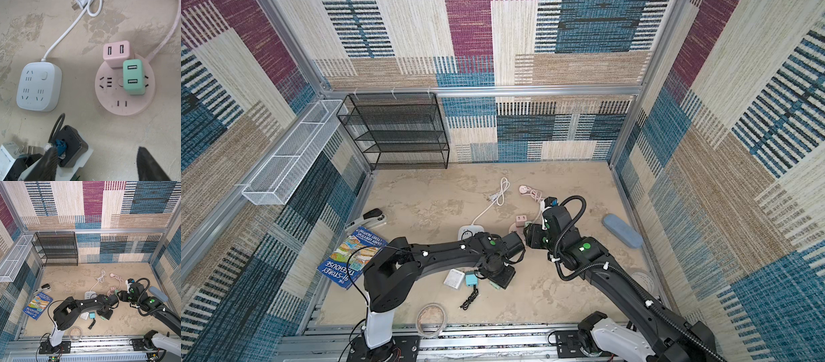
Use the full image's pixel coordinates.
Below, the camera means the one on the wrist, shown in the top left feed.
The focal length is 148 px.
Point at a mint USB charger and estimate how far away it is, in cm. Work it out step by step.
Position in the image: (133, 77)
Endpoints: (123, 78), (144, 76)
Span in pixels = sqrt((144 - 123)^2 + (78 - 76)^2) = 21 px
Real span ≈ 2.7 cm
Depth = focal length * real span / span in pixels = 148 * 2.7 / 21 = 19.0 cm
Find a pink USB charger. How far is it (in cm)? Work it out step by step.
Position in the image: (116, 53)
Endpoints: (103, 57), (133, 52)
Span in pixels = sqrt((133 - 103)^2 + (57 - 52)^2) = 30 px
Real span ≈ 4.3 cm
Depth = focal length * real span / span in pixels = 148 * 4.3 / 30 = 21.2 cm
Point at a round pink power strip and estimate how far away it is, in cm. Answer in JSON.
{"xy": [113, 108], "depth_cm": 24.0}
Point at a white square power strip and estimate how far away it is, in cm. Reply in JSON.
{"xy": [38, 86], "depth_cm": 31.1}
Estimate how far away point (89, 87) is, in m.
0.298
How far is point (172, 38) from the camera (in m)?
0.259
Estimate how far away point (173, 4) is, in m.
0.272
